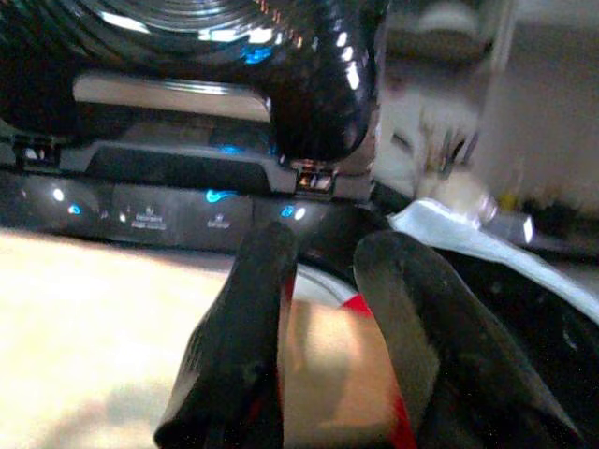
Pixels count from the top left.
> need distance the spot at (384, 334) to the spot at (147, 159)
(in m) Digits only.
0.428
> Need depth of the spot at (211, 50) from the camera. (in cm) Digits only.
43.0
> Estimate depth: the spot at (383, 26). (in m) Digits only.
0.463
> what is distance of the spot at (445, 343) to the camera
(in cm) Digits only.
6.0
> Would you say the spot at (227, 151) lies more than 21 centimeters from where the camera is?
yes
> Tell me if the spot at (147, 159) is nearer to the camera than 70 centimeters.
yes
